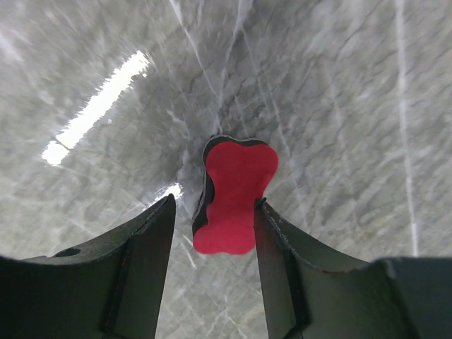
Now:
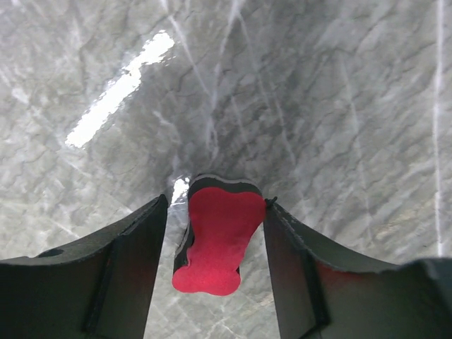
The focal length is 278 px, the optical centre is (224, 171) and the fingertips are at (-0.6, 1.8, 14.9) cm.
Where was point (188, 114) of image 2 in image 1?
[198, 112]
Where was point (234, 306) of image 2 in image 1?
[237, 295]
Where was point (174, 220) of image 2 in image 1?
[183, 212]
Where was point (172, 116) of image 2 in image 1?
[183, 114]
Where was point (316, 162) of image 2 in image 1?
[307, 153]
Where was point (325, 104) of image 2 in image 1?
[314, 102]
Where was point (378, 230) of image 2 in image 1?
[362, 214]
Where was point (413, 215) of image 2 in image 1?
[390, 199]
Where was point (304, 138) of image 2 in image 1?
[296, 132]
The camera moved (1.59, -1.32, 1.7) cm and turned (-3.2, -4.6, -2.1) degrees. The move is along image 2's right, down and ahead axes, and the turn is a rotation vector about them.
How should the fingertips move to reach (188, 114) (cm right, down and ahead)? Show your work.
Match in image 1: (198, 112)
Lens distortion: small
Without the rotation = (198, 112) rotated by (3.2, 4.6, 2.1) degrees = (223, 95)
Disparity in x = 223 - 188 = 35 px
Pixels from centre = 223 - 224 = -1 px
Depth = (focal length * move right - pixels from centre * move ahead) / disparity = (278 * 1.59 - (-1) * 1.7) / 35 = (442.02 - (-1.7)) / 35 = 443.72 / 35 = 12.7 cm
Right of the camera = (x - centre x) * depth / focal length = (188 - 224) * 12.7 / 278 = -1.6 cm
Down from the camera = (y - centre y) * depth / focal length = (114 - 171) * 12.7 / 278 = -2.6 cm
From the fingertips = (right, down, depth) - fingertips = (-1.6, -2.6, 12.7) - (-0.6, 1.8, 14.9) = (-1.0, -4.4, -2.2) cm
Between the fingers? no
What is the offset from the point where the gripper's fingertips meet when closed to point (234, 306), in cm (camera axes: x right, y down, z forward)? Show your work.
Match in image 1: (237, 295)
Lens distortion: small
Without the rotation = (237, 295) rotated by (3.2, 4.6, 2.1) degrees = (255, 278)
Disparity in y = 278 - 306 = -28 px
Pixels from centre = 278 - 171 = 107 px
Depth = (focal length * move down - pixels from centre * move ahead) / disparity = (278 * (-1.32) - 107 * 1.7) / (-28) = (-366.96 - 181.9) / (-28) = -548.86 / (-28) = 19.6 cm
Right of the camera = (x - centre x) * depth / focal length = (234 - 224) * 19.6 / 278 = 0.7 cm
Down from the camera = (y - centre y) * depth / focal length = (306 - 171) * 19.6 / 278 = 9.5 cm
From the fingertips = (right, down, depth) - fingertips = (0.7, 9.5, 19.6) - (-0.6, 1.8, 14.9) = (1.3, 7.7, 4.7) cm
Between the fingers? no
